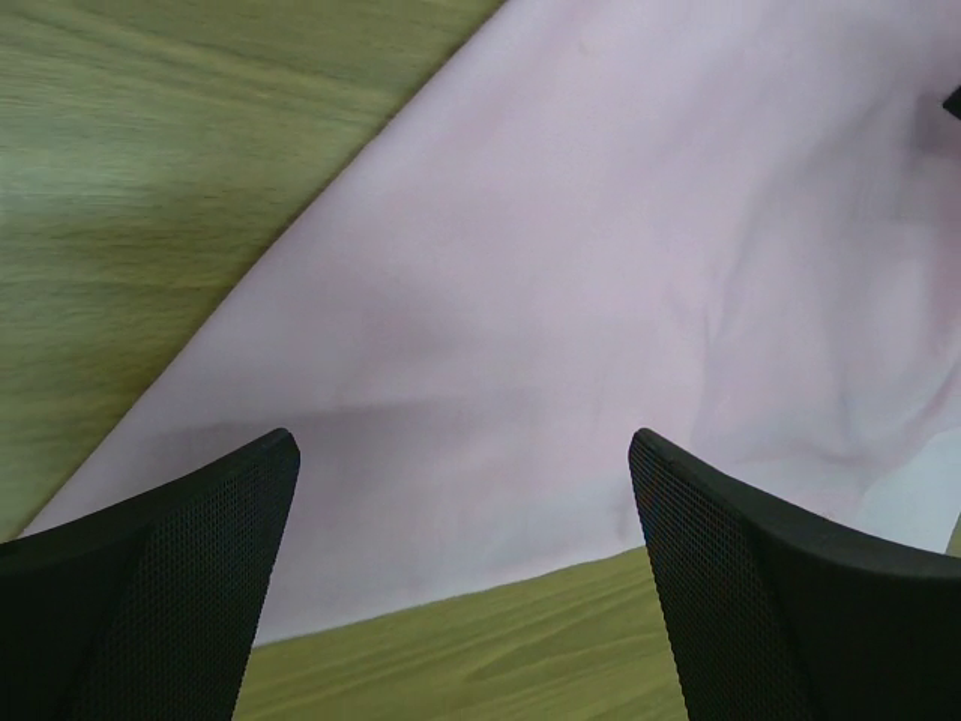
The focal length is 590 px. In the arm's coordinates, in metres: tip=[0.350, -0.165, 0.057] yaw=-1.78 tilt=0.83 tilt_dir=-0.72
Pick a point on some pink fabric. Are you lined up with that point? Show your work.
Pink fabric: at (671, 217)
Where the gripper would land, going straight down: (401, 406)
Gap right in the image ≈ 0.108 m
Gap up in the image ≈ 0.061 m
Image right, in the arm's axes = (cos(yaw), sin(yaw)) = (cos(-1.78), sin(-1.78)) = (-0.208, -0.978)
Image up, in the arm's axes = (-sin(yaw), cos(yaw)) = (0.978, -0.208)
Move = gap right × image right + gap up × image up = 0.108 × (-0.208, -0.978) + 0.061 × (0.978, -0.208) = (0.037, -0.118) m
Goal = tip + move = (0.350, -0.165) + (0.037, -0.118) = (0.387, -0.283) m
Distance to move = √(0.037² + (-0.118)²) = 0.124 m
Lined up (within 0.02 m)? 0.124 ≥ 0.02, so no
